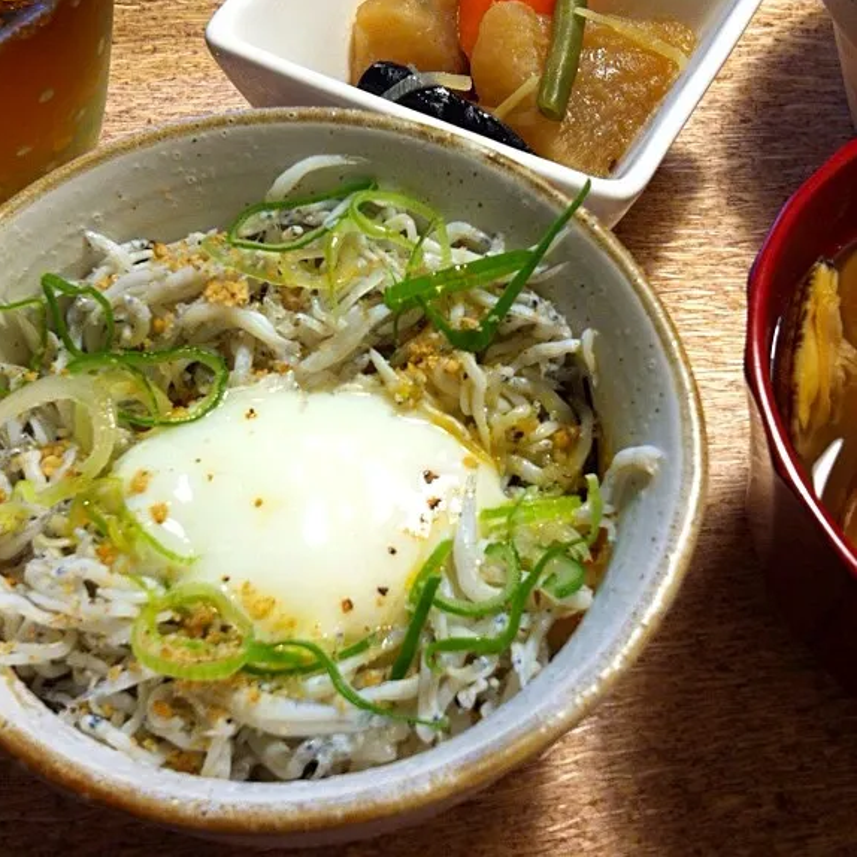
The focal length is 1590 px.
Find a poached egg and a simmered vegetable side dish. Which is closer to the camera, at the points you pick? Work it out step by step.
Poached egg: pixel (306, 503), depth ≈ 25.5 cm
Simmered vegetable side dish: pixel (515, 50), depth ≈ 32.0 cm
Depths: 25.5 < 32.0
Closer to the camera: poached egg
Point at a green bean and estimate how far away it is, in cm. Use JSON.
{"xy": [565, 36], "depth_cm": 32.5}
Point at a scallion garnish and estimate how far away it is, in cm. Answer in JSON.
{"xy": [511, 290], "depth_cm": 26.2}
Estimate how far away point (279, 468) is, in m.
0.258
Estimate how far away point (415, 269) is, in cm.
27.0
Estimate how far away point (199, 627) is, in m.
0.244
